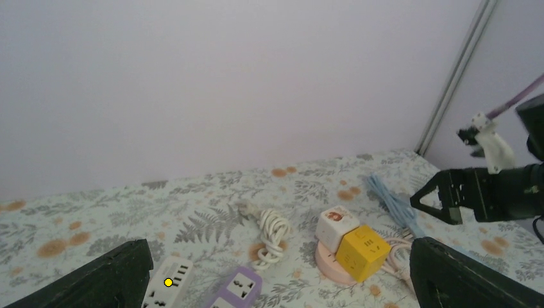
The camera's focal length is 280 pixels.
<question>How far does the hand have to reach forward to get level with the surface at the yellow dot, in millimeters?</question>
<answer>225</answer>
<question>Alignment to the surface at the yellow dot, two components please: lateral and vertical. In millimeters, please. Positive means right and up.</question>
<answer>-165, -286</answer>
